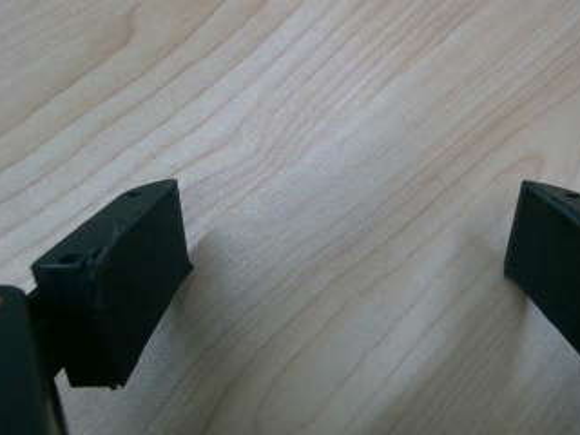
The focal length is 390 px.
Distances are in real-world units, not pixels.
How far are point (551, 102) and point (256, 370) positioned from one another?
118 mm

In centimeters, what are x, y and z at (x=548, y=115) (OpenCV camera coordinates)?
(8.0, -3.2, 11.5)

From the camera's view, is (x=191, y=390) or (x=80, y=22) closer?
(x=191, y=390)

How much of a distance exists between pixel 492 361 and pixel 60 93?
0.146 m

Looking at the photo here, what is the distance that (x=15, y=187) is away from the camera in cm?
11.7

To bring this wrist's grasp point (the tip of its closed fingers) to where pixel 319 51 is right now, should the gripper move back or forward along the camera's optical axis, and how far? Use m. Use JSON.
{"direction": "forward", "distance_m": 0.022}

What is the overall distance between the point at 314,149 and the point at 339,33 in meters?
0.046

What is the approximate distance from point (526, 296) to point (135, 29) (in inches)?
5.77

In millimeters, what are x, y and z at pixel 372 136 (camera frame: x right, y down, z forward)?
(25, -24, 116)

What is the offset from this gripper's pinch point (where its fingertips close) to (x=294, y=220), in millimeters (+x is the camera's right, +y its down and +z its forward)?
(-12, 5, 1)

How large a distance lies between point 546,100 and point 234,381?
0.122 m

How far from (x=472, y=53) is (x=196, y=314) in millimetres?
117

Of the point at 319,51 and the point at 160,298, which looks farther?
the point at 319,51

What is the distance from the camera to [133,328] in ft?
0.247

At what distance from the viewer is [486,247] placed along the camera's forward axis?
0.102m

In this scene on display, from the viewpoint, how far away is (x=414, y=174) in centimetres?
11.1

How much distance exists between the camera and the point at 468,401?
0.088 meters

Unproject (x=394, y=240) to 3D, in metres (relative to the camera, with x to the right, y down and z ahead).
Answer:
(0.028, 0.006, 0.104)

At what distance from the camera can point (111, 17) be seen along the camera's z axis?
0.458ft

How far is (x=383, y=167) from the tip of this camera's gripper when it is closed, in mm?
17

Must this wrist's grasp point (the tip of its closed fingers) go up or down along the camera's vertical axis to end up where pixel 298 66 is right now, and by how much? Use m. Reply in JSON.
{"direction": "up", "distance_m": 0.045}

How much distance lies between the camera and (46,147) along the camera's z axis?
0.398ft

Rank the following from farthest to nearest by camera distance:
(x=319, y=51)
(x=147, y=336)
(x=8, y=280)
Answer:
1. (x=319, y=51)
2. (x=8, y=280)
3. (x=147, y=336)

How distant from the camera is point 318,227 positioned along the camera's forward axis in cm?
10.7

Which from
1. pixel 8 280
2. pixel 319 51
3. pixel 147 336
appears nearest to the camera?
pixel 147 336

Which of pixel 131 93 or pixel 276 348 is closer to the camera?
pixel 276 348

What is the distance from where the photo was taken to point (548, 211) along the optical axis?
74mm
